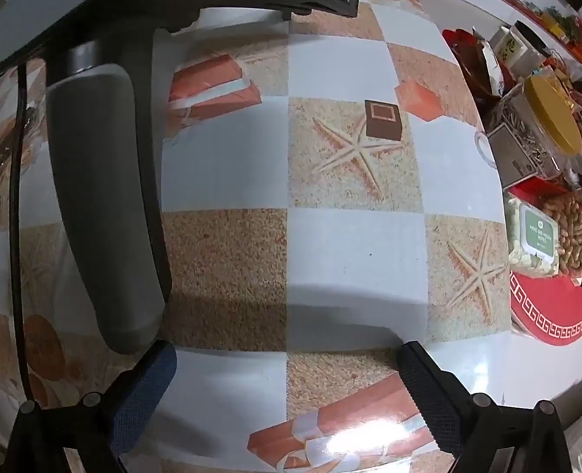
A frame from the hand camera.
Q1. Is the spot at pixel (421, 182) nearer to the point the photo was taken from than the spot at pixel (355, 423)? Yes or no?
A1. No.

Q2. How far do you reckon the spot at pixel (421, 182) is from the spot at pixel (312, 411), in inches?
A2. 5.3 inches.

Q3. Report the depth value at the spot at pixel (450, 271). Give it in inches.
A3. 5.0 inches.

